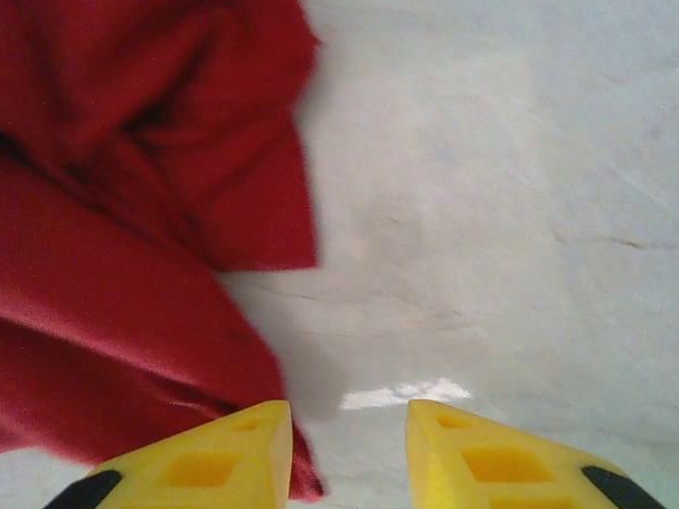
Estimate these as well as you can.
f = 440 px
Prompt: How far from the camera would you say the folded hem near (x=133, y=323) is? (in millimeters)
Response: 136 millimeters

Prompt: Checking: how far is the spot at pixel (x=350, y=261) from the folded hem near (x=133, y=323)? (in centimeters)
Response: 8.3 centimeters

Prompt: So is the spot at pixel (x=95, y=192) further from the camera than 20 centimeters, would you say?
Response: nope

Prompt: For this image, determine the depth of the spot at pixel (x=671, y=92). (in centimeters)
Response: 16.2 centimeters

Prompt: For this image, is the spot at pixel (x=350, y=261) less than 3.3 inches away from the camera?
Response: nope

